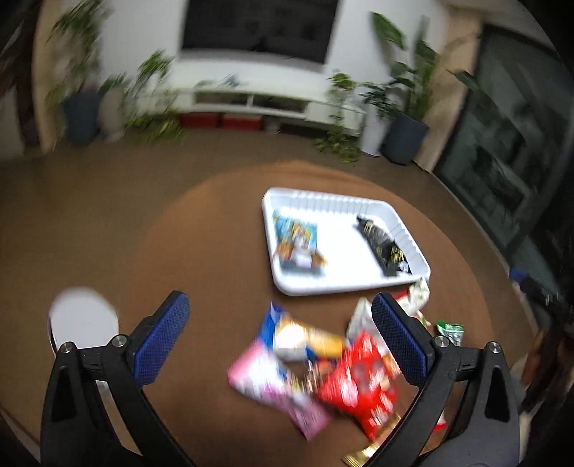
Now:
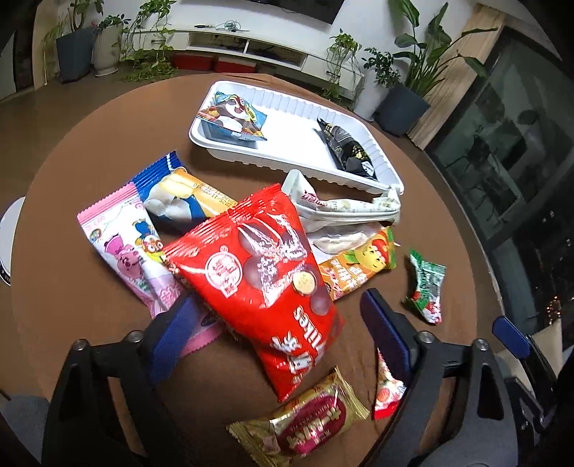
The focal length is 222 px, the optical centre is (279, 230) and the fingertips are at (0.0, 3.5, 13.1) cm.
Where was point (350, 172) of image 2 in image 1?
[392, 275]
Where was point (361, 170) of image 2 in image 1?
[399, 269]
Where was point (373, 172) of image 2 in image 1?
[408, 268]
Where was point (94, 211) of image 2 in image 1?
[238, 366]
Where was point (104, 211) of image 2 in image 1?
[247, 365]
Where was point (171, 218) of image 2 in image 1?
[293, 358]
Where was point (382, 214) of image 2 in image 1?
[418, 308]
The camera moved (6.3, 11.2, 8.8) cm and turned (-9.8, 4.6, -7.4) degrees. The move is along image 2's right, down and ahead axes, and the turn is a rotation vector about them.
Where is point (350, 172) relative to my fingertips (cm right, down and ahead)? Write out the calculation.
Match in image 1: (392, 275)
Lens distortion: too large to triangulate
Estimated depth ≈ 28.0 cm
Right of the camera ≈ 9.5 cm
Down from the camera ≈ -7.8 cm
From the fingertips = (right, down, depth) - fingertips = (9.5, -7.8, 28.0) - (0.0, 3.5, 13.1) = (9.5, -11.3, 14.9) cm
Between the fingers? no
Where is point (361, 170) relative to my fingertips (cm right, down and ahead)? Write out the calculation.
Match in image 1: (399, 269)
Lens distortion: too large to triangulate
Estimated depth ≈ 27.2 cm
Right of the camera ≈ 10.8 cm
Down from the camera ≈ -7.9 cm
From the fingertips = (right, down, depth) - fingertips = (10.8, -7.9, 27.2) - (0.0, 3.5, 13.1) = (10.8, -11.4, 14.1) cm
Between the fingers? no
